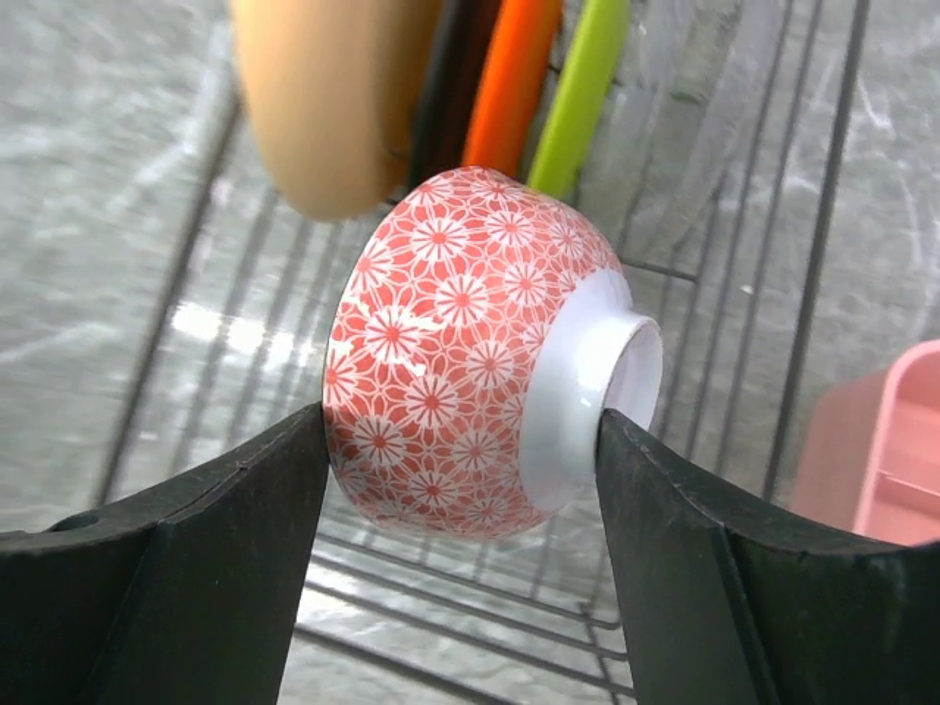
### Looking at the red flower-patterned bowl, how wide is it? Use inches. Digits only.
3.7

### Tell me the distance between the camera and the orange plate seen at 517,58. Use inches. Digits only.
8.8

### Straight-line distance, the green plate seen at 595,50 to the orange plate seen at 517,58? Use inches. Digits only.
1.2

